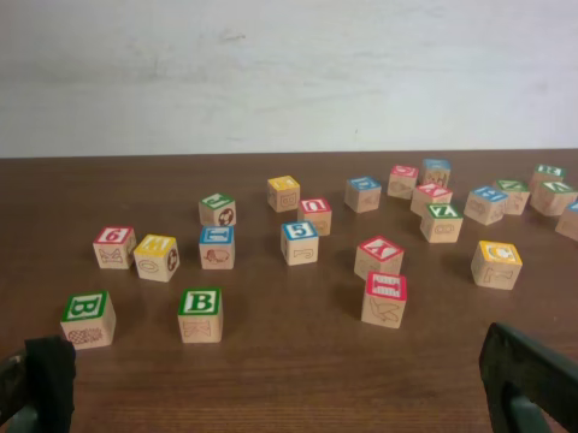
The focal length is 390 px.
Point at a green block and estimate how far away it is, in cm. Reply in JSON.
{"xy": [201, 298], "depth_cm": 30.2}
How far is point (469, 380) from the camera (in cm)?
27.1
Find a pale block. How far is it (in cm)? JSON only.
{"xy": [157, 253], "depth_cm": 35.4}
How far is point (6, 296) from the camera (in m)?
0.35
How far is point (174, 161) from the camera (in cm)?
59.9
